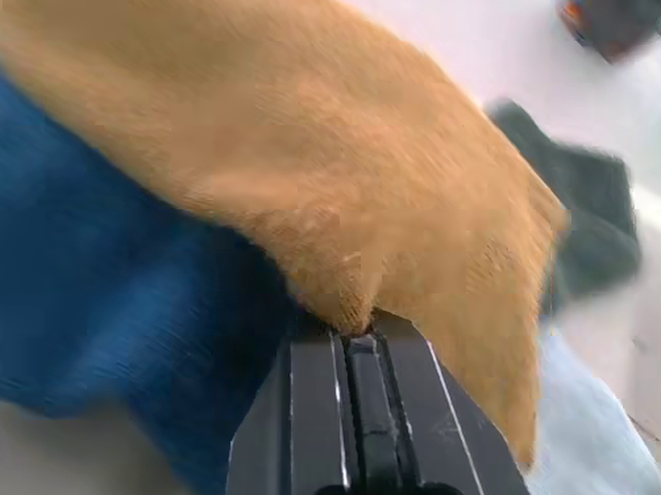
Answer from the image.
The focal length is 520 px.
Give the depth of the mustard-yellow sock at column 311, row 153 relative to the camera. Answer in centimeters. 9.8 cm
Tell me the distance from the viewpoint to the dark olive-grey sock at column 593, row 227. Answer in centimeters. 23.2 cm
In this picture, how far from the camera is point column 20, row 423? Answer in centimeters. 9.5 cm
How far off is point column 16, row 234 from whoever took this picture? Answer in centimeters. 10.0 cm
